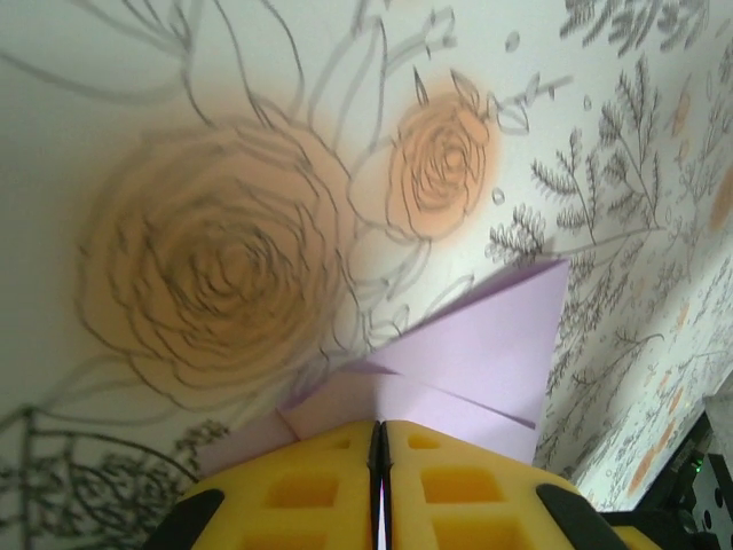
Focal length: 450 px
<question>Compute the depth of the point at (677,104) in camera coordinates. (Unit: inches) A rough figure will do. Digits only.</question>
<answer>6</answer>
<question>What distance separates the point at (699,218) from the camera in inches? A rough figure will do. Digits only.</question>
<answer>8</answer>
<question>Who is nearer to the camera, the point at (265,304) or the point at (496,276)?</question>
<answer>point at (265,304)</answer>
<question>What depth does the camera see the point at (580,102) at in inches? A rough figure will do. Digits only.</question>
<answer>4</answer>
<question>For this image, determine the depth of the point at (717,334). (Unit: inches) A rough figure will do. Digits only.</question>
<answer>13</answer>
<question>Give me the direct distance from the point at (580,102) to the point at (496,276). (Unit: inches) A rough figure will do. Digits only.</question>
<answer>2</answer>
